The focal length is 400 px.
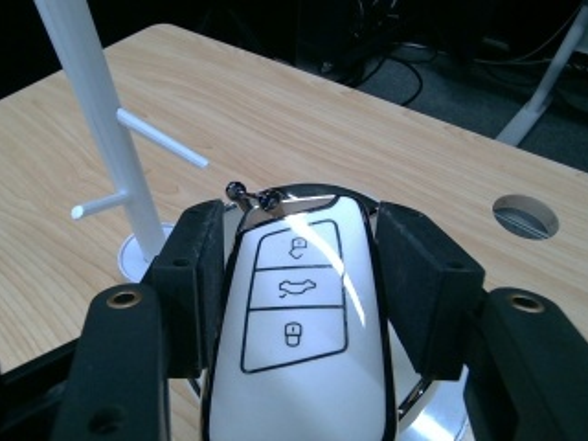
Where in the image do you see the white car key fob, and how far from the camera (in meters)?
[296, 322], 0.090 meters

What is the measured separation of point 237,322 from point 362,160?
0.316 m

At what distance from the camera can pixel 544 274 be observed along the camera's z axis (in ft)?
1.000

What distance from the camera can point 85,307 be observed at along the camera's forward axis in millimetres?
280

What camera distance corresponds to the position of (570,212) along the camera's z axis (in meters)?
0.346

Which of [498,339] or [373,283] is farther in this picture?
[373,283]

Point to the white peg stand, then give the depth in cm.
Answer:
(100,118), 19.7 cm

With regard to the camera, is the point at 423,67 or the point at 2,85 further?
the point at 423,67

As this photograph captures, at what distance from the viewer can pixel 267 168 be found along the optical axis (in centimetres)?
37.9

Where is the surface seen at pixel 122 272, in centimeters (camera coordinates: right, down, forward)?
(-12.5, 3.8, 28.2)

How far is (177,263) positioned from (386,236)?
52mm

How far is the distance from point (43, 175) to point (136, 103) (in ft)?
0.446

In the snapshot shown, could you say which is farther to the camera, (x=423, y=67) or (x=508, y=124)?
(x=423, y=67)

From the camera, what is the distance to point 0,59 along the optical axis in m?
0.636

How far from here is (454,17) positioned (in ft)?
4.941

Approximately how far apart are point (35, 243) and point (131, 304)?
1.024 feet

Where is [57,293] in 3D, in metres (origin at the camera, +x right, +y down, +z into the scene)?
(-0.178, 0.055, 0.287)

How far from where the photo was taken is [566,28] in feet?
5.162

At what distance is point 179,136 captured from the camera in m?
0.410
